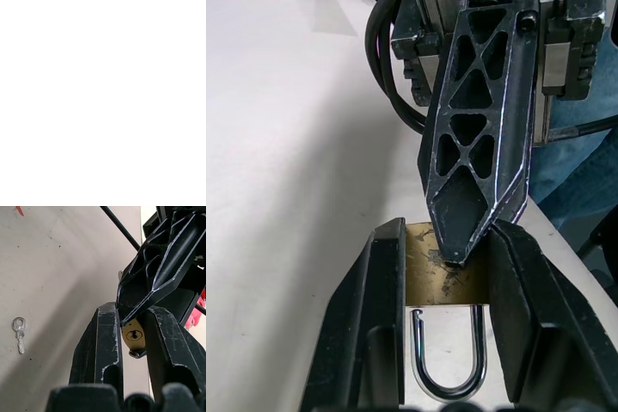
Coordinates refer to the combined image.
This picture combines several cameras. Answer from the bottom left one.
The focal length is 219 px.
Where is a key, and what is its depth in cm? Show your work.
Pixel: (20, 332)
Opposite edges: (19, 317), (19, 352)
Apparent span = 352 - 317 = 35 px
Actual span ≈ 2.6 cm
Distance = focal length * actual span / apparent span = 219 * 2.6 / 35 = 16.3 cm
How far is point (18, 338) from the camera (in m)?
0.157
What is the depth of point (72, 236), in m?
0.233
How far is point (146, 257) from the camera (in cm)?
10.5
